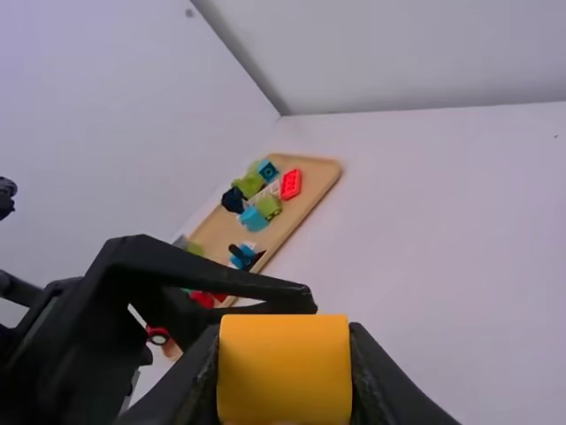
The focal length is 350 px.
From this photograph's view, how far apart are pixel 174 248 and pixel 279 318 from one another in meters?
0.071

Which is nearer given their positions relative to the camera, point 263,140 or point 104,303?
point 104,303

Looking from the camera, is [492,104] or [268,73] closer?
[492,104]

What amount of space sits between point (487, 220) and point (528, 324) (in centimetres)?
10.5

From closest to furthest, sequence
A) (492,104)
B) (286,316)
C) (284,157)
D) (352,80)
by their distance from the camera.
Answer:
1. (286,316)
2. (492,104)
3. (352,80)
4. (284,157)

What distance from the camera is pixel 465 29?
1.307 feet

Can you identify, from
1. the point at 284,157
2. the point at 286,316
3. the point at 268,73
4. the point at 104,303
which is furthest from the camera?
the point at 268,73

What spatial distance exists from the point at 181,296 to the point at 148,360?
0.040 metres

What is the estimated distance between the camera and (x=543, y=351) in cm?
22.6

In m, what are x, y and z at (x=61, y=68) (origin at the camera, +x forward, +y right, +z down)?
(0.635, -0.412, -0.274)

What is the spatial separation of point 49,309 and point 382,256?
309mm

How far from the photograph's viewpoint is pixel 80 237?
27.54 inches

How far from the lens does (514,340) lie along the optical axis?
0.240 metres

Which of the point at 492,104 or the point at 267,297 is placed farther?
the point at 492,104

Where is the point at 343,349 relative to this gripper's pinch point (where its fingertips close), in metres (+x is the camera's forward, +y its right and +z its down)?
(-0.013, 0.013, -0.003)

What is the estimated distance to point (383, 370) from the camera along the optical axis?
6.7 centimetres

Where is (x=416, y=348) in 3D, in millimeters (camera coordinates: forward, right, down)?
(280, 107, 107)

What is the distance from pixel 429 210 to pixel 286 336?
327 mm

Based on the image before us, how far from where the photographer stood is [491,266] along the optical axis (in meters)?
0.287

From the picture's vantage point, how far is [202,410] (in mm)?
71

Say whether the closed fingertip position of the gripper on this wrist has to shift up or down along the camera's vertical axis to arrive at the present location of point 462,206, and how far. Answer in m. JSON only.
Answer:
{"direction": "up", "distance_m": 0.045}

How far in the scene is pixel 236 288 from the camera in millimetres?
133

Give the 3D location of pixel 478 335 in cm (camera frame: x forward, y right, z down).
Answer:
(25.7, 14.6, 8.9)

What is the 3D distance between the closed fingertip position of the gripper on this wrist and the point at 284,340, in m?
0.013

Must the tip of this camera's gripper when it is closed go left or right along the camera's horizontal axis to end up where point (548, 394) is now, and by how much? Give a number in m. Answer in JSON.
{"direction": "right", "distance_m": 0.161}

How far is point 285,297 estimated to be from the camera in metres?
0.135
